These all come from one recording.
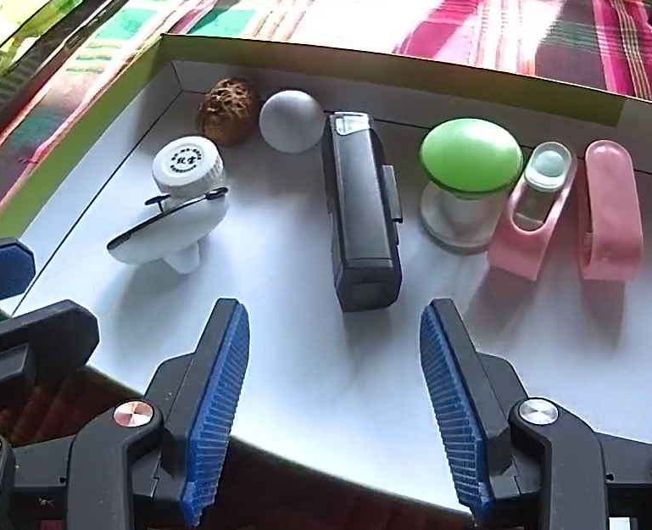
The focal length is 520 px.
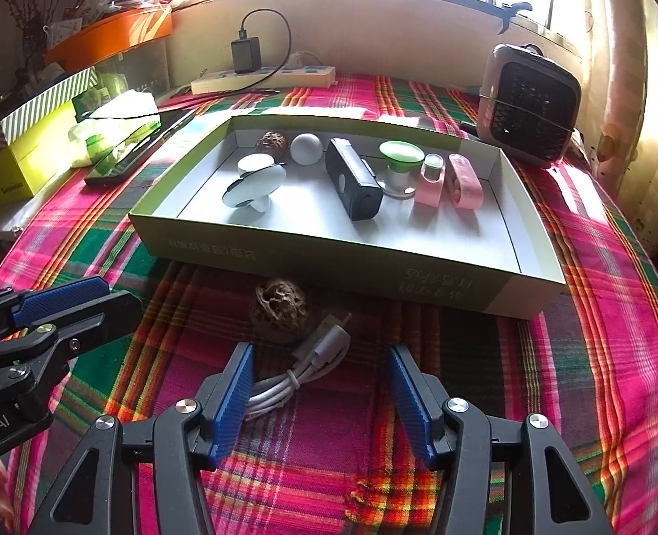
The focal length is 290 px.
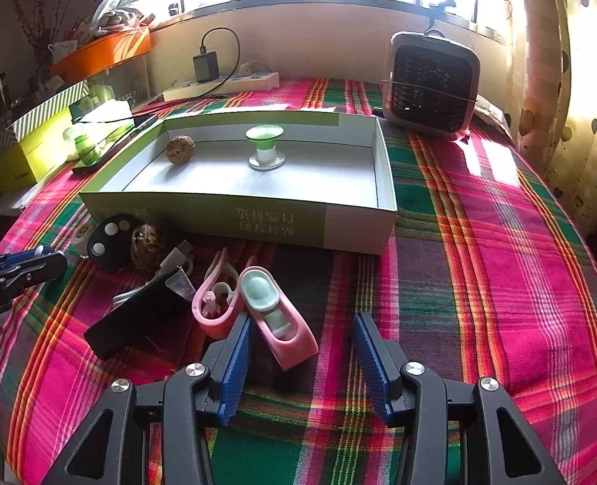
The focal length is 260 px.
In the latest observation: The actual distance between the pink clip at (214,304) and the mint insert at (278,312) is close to 34mm.
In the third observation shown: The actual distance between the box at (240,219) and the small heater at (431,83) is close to 268mm.
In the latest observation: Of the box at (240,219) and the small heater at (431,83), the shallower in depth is the box.
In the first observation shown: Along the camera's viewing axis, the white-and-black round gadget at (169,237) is 162mm out.
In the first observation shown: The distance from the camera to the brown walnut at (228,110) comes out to 200mm.
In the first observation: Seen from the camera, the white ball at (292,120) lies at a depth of 196mm.
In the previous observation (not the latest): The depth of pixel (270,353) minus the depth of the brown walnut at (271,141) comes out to -85mm.
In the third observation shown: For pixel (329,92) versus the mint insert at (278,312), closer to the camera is the mint insert at (278,312).
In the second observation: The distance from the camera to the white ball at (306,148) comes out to 215mm.
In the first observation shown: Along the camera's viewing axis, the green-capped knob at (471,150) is 159mm out.
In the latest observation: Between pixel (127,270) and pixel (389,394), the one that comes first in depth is pixel (389,394).
